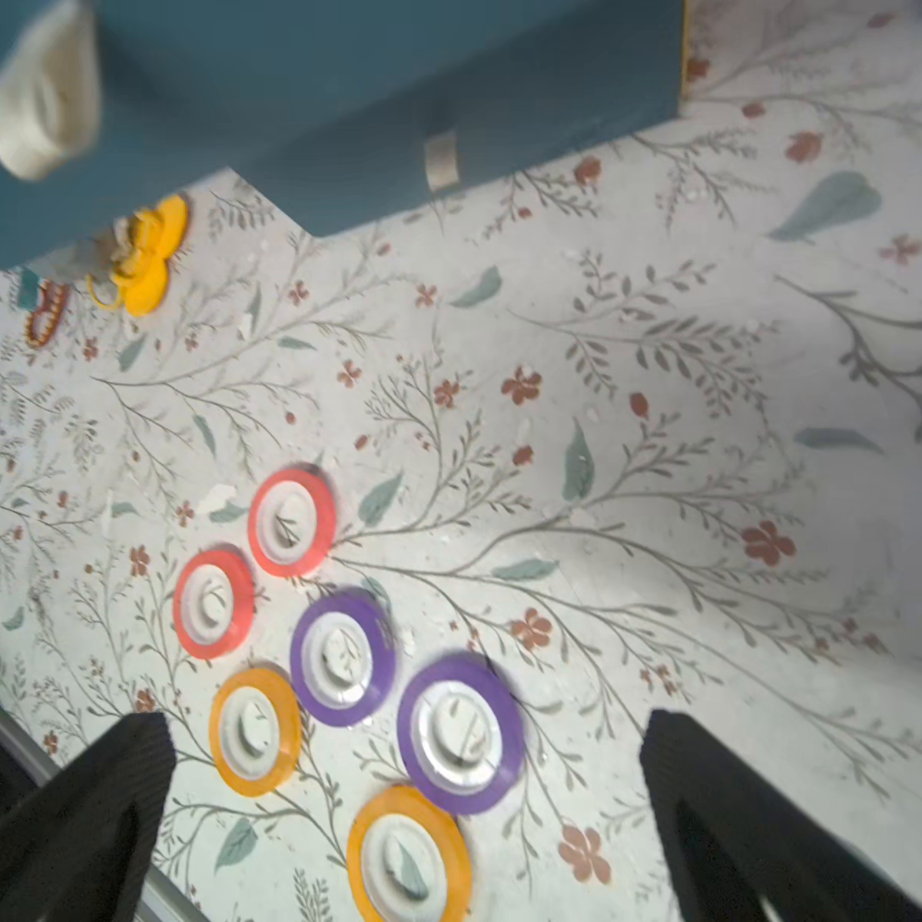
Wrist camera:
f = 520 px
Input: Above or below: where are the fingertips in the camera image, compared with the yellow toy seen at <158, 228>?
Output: The fingertips appear below the yellow toy seen at <158, 228> in the camera image.
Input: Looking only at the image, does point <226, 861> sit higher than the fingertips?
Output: No.
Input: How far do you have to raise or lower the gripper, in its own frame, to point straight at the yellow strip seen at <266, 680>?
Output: Go 128 mm down.
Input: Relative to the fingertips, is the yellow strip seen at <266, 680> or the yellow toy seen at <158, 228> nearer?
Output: The yellow strip is closer.
